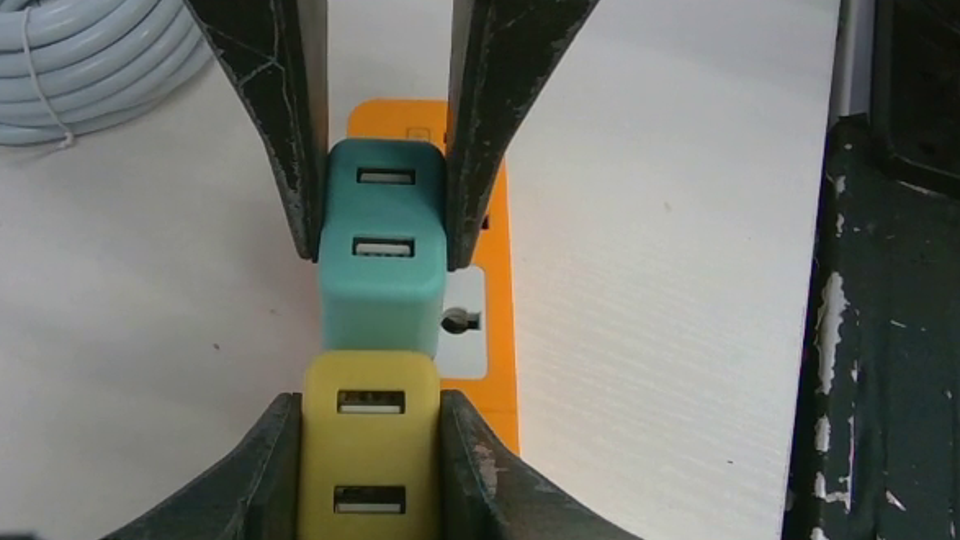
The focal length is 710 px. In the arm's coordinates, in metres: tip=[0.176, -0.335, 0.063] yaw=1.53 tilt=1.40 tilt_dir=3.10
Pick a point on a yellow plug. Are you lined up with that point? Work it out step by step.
Yellow plug: pixel (370, 480)
Going straight down, the gripper lands at: (373, 406)
Error right in the image ≈ -0.001 m
Error up in the image ≈ -0.022 m
Image right, in the arm's axes = (cos(yaw), sin(yaw)) = (cos(1.53), sin(1.53)) = (0.041, 0.999)
Image up, in the arm's axes = (-sin(yaw), cos(yaw)) = (-0.999, 0.041)
Move = error right * image right + error up * image up = -0.001 * (0.041, 0.999) + (-0.022) * (-0.999, 0.041) = (0.022, -0.002) m
New position = tip + move = (0.176, -0.335) + (0.022, -0.002) = (0.198, -0.337) m
Distance to move = sqrt(0.022^2 + (-0.002)^2) = 0.022 m
Lined up (within 0.02 m)? 0.022 >= 0.02, so no
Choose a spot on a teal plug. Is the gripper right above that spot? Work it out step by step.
Teal plug: pixel (381, 243)
Going straight down, the gripper lands at: (373, 406)
Error right in the image ≈ 0.001 m
Error up in the image ≈ 0.025 m
Image right, in the arm's axes = (cos(yaw), sin(yaw)) = (cos(1.53), sin(1.53)) = (0.041, 0.999)
Image up, in the arm's axes = (-sin(yaw), cos(yaw)) = (-0.999, 0.041)
Move = error right * image right + error up * image up = 0.001 * (0.041, 0.999) + 0.025 * (-0.999, 0.041) = (-0.025, 0.002) m
New position = tip + move = (0.176, -0.335) + (-0.025, 0.002) = (0.151, -0.333) m
Distance to move = sqrt((-0.025)^2 + 0.002^2) = 0.025 m
Lined up (within 0.02 m)? 0.025 >= 0.02, so no
